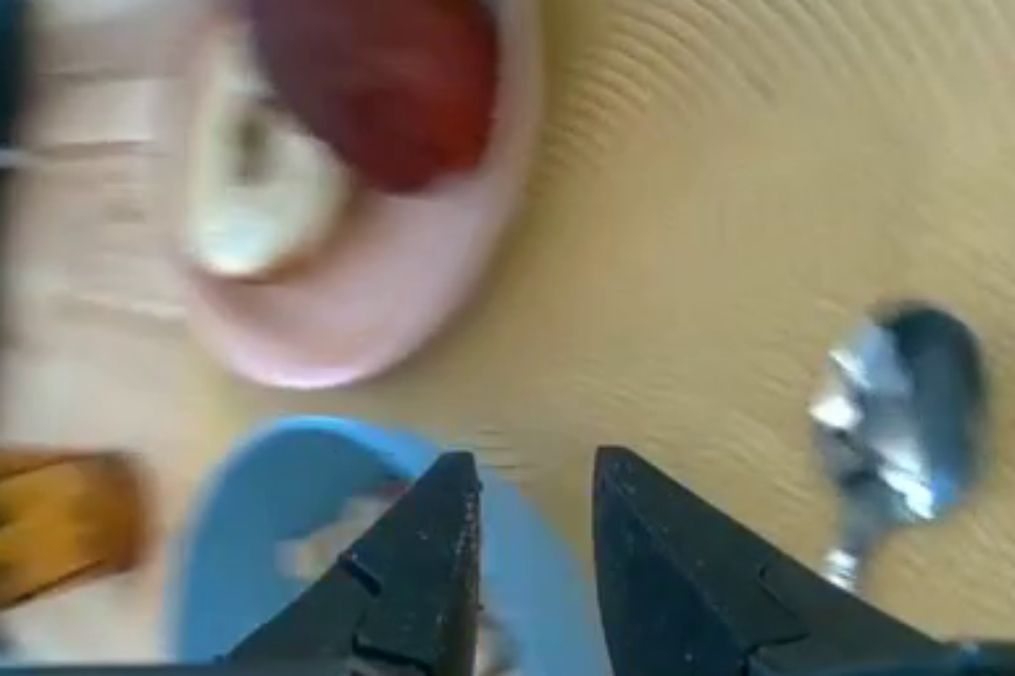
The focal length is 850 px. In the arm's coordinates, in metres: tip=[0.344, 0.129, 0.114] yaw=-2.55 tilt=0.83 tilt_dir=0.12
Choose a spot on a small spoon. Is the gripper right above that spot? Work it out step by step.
Small spoon: at (900, 403)
Going straight down, the gripper lands at: (866, 418)
Offset right in the image ≈ 0.008 m
Offset up in the image ≈ 0.004 m
Image right, in the arm's axes = (cos(yaw), sin(yaw)) = (cos(-2.55), sin(-2.55)) = (-0.830, -0.558)
Image up, in the arm's axes = (-sin(yaw), cos(yaw)) = (0.558, -0.830)
Move = offset right · image right + offset up · image up = 0.008 · (-0.830, -0.558) + 0.004 · (0.558, -0.830) = (-0.004, -0.008) m
Target = tip + move = (0.344, 0.129) + (-0.004, -0.008) = (0.340, 0.121) m
Distance to move = √((-0.004)² + (-0.008)²) = 0.009 m
Lined up (within 0.02 m)? 0.009 < 0.02, so yes
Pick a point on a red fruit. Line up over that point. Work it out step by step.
Red fruit: at (369, 14)
Going straight down, the gripper lands at: (866, 418)
Offset right in the image ≈ -0.109 m
Offset up in the image ≈ 0.106 m
Image right, in the arm's axes = (cos(yaw), sin(yaw)) = (cos(-2.55), sin(-2.55)) = (-0.830, -0.558)
Image up, in the arm's axes = (-sin(yaw), cos(yaw)) = (0.558, -0.830)
Move = offset right · image right + offset up · image up = -0.109 · (-0.830, -0.558) + 0.106 · (0.558, -0.830) = (0.150, -0.027) m
Target = tip + move = (0.344, 0.129) + (0.150, -0.027) = (0.494, 0.102) m
Distance to move = √(0.150² + (-0.027)²) = 0.152 m
Already lined up (within 0.02 m)? 0.152 ≥ 0.02, so no
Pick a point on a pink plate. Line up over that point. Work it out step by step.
Pink plate: at (311, 330)
Going straight down, the gripper lands at: (866, 418)
Offset right in the image ≈ -0.195 m
Offset up in the image ≈ 0.020 m
Image right, in the arm's axes = (cos(yaw), sin(yaw)) = (cos(-2.55), sin(-2.55)) = (-0.830, -0.558)
Image up, in the arm's axes = (-sin(yaw), cos(yaw)) = (0.558, -0.830)
Move = offset right · image right + offset up · image up = -0.195 · (-0.830, -0.558) + 0.020 · (0.558, -0.830) = (0.173, 0.092) m
Target = tip + move = (0.344, 0.129) + (0.173, 0.092) = (0.517, 0.221) m
Distance to move = √(0.173² + 0.092²) = 0.196 m
Already lined up (within 0.02 m)? 0.196 ≥ 0.02, so no
